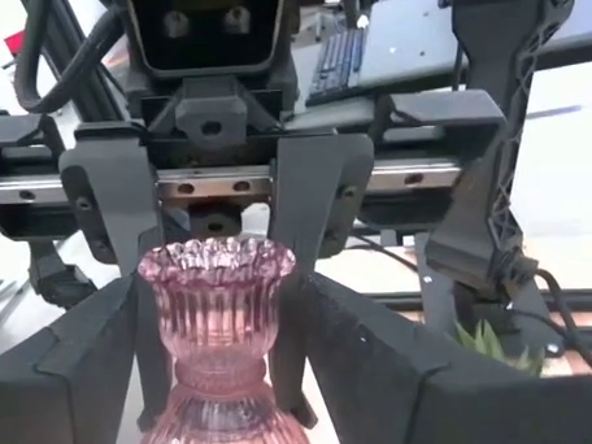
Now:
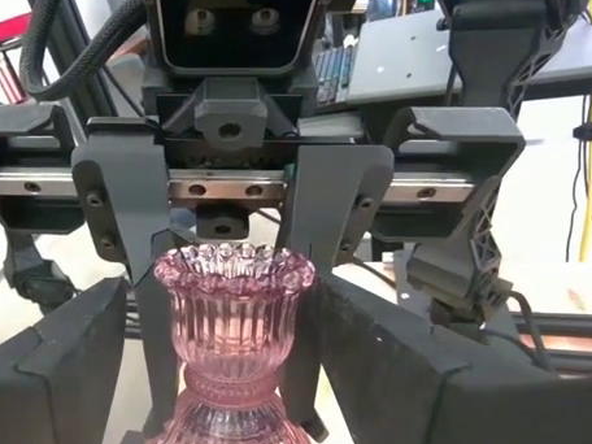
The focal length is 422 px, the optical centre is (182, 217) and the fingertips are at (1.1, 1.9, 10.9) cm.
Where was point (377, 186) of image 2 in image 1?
[358, 175]
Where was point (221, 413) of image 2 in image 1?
[210, 405]
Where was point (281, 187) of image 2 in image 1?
[267, 182]
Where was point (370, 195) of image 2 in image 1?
[353, 184]
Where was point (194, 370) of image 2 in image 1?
[181, 363]
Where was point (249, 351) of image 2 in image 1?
[232, 341]
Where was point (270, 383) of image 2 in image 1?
[256, 373]
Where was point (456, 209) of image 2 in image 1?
[444, 194]
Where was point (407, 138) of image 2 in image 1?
[389, 125]
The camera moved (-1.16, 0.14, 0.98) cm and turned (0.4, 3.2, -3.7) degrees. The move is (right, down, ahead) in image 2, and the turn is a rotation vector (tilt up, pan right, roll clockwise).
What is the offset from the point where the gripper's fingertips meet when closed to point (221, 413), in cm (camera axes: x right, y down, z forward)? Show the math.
In image 1: (210, 405)
Lens distortion: small
Corrected for the turn = (210, 405) rotated by (-0.4, -3.2, 3.7) degrees = (174, 409)
Disparity in x = 174 - 221 = -47 px
Pixels from centre = 174 - 182 = -8 px
Depth = (focal length · move right - pixels from centre · move ahead) / disparity = (422 · (-1.16) - (-8) · 0.98) / (-47) = (-489.52 - (-7.84)) / (-47) = -481.68 / (-47) = 10.2 cm
Right of the camera = (x - centre x) · depth / focal length = (221 - 182) · 10.2 / 422 = 0.9 cm
Down from the camera = (y - centre y) · depth / focal length = (413 - 217) · 10.2 / 422 = 4.7 cm
Offset = (right, down, depth) - fingertips = (0.9, 4.7, 10.2) - (1.1, 1.9, 10.9) = (-0.2, 2.8, -0.7) cm
Would the fingertips close on that exact spot? no
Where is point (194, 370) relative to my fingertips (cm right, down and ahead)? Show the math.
In image 1: (181, 363)
Lens distortion: small
Corrected for the turn = (181, 363) rotated by (-0.4, -3.2, 3.7) degrees = (148, 366)
Disparity in x = 148 - 194 = -46 px
Pixels from centre = 148 - 182 = -34 px
Depth = (focal length · move right - pixels from centre · move ahead) / disparity = (422 · (-1.16) - (-34) · 0.98) / (-46) = (-489.52 - (-33.32)) / (-46) = -456.2 / (-46) = 9.9 cm
Right of the camera = (x - centre x) · depth / focal length = (194 - 182) · 9.9 / 422 = 0.3 cm
Down from the camera = (y - centre y) · depth / focal length = (370 - 217) · 9.9 / 422 = 3.6 cm
Offset = (right, down, depth) - fingertips = (0.3, 3.6, 9.9) - (1.1, 1.9, 10.9) = (-0.8, 1.7, -1.0) cm
Would the fingertips close on that exact spot? maybe
